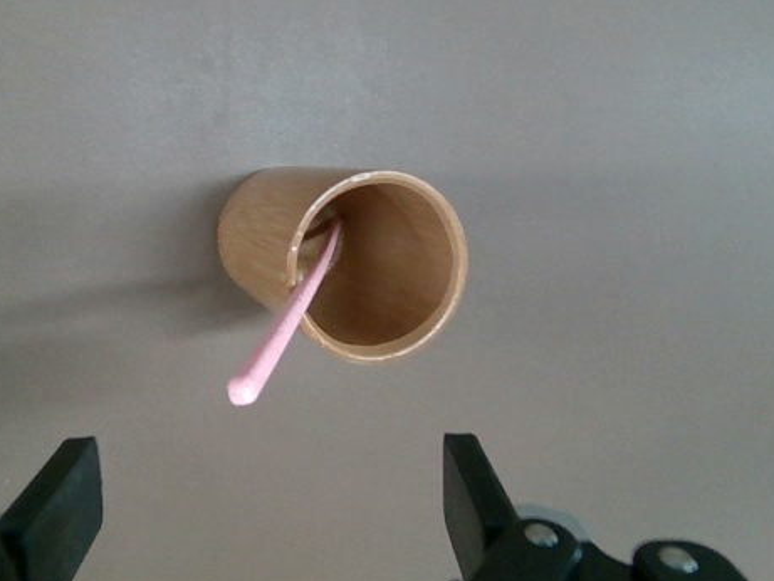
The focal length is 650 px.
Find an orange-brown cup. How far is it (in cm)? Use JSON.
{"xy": [390, 293], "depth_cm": 31.7}
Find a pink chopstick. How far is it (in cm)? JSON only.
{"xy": [245, 388], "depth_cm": 17.5}
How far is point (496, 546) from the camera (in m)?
0.11
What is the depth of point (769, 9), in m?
0.49
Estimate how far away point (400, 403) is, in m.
0.41
